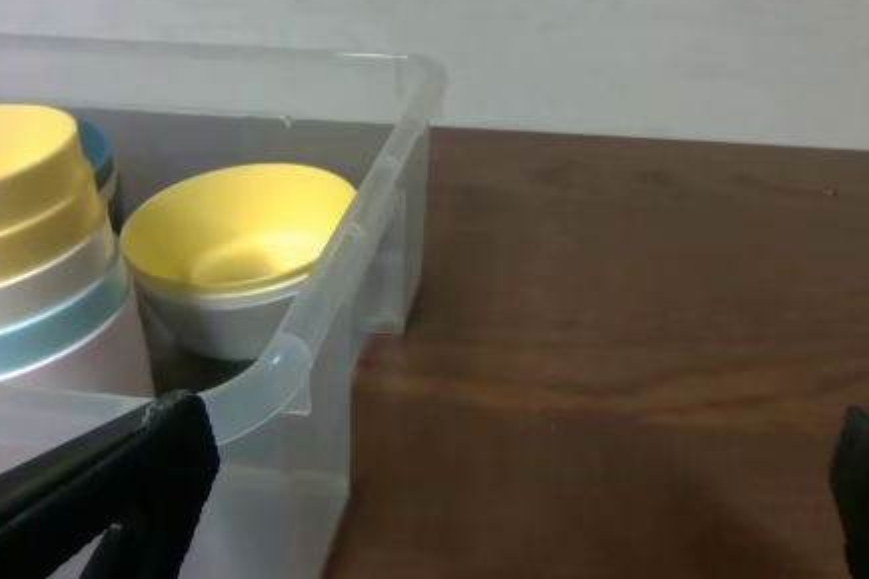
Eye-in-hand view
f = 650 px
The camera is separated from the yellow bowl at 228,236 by 37.0 cm.
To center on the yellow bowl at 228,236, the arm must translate left.
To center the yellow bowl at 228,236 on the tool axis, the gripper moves 16.5 cm left and 9.3 cm down.
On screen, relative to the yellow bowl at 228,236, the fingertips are lower.
